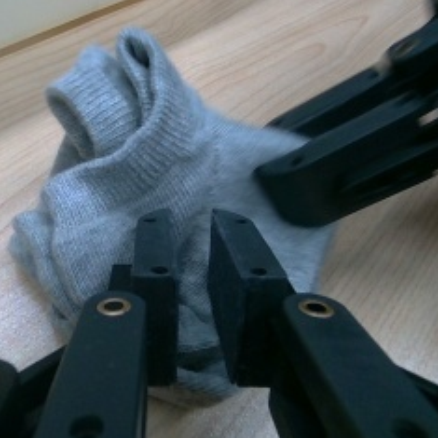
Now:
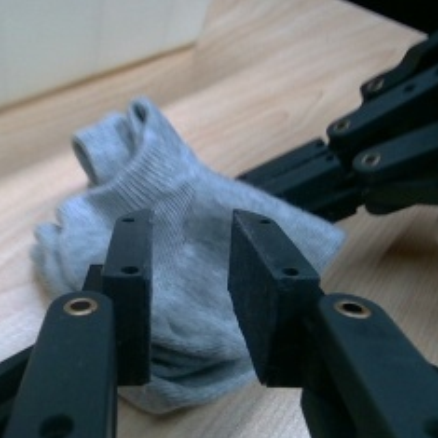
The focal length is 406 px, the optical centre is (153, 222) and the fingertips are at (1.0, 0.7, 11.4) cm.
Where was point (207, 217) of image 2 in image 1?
[235, 181]
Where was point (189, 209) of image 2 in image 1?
[211, 174]
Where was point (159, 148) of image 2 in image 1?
[172, 100]
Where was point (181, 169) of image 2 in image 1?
[197, 124]
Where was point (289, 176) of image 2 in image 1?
[347, 127]
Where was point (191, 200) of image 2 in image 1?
[213, 162]
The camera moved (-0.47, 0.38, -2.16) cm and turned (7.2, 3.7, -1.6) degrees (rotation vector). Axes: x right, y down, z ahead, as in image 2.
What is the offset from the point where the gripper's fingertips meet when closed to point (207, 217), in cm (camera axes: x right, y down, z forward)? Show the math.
Match in image 1: (235, 181)
Lens distortion: small
Corrected for the turn = (235, 181) rotated by (-7.2, -3.7, 1.6) degrees = (208, 234)
Shift in y = 234 - 217 = 17 px
Pixels from centre = 234 - 222 = 12 px
Depth = (focal length * move down - pixels from centre * move ahead) / shift = (406 * 0.38 - 12 * (-2.16)) / 17 = (154.28 - (-25.92)) / 17 = 180.2 / 17 = 10.6 cm
Right of the camera = (x - centre x) * depth / focal length = (207 - 153) * 10.6 / 406 = 1.4 cm
Down from the camera = (y - centre y) * depth / focal length = (217 - 222) * 10.6 / 406 = -0.1 cm
From the fingertips = (right, down, depth) - fingertips = (1.4, -0.1, 10.6) - (1.0, 0.7, 11.4) = (0.4, -0.8, -0.8) cm
Between the fingers? maybe
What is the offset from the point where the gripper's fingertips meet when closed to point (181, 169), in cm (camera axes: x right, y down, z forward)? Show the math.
Match in image 1: (197, 124)
Lens distortion: small
Corrected for the turn = (197, 124) rotated by (-7.2, -3.7, 1.6) degrees = (172, 178)
Shift in x = 172 - 181 = -9 px, too small to triangulate
Estimated depth ~ 11.3 cm
Right of the camera = (x - centre x) * depth / focal length = (181 - 153) * 11.3 / 406 = 0.8 cm
Down from the camera = (y - centre y) * depth / focal length = (169 - 222) * 11.3 / 406 = -1.5 cm
From the fingertips = (right, down, depth) - fingertips = (0.8, -1.5, 11.3) - (1.0, 0.7, 11.4) = (-0.2, -2.2, -0.1) cm
Between the fingers? no
